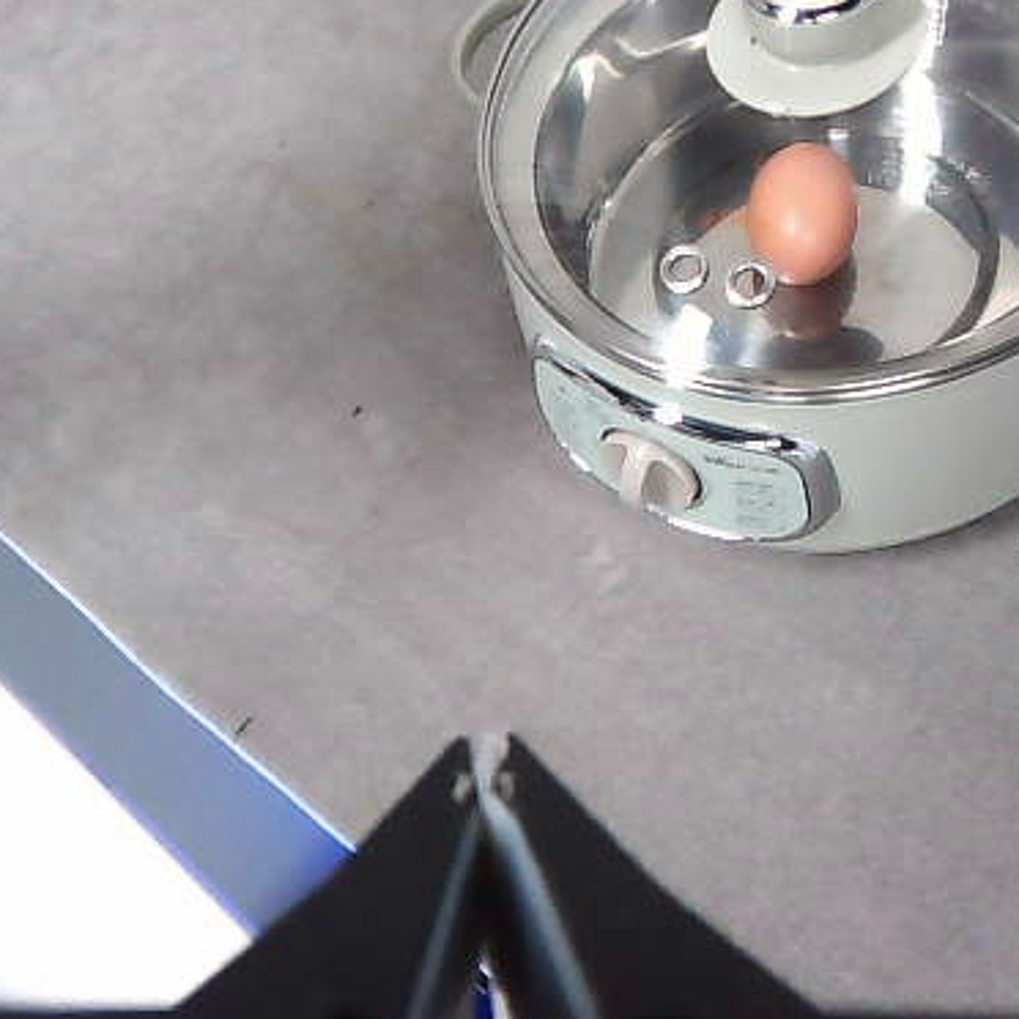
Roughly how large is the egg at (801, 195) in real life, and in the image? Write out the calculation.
Physical span ≈ 5.0 cm
Edge pixels: (801, 143), (801, 283)
Apparent span = 283 − 143 = 140 px
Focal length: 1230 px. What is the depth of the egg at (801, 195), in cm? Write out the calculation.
Depth = focal length × physical span ÷ apparent span = 1230 × 5.0 ÷ 140 = 43.9 cm
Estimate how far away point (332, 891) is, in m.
0.094
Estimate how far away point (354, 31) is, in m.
0.697
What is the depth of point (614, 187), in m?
0.532
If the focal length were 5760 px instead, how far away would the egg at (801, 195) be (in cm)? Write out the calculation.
Depth = focal length × physical span ÷ apparent span = 5760 × 5.0 ÷ 140 = 205.7 cm
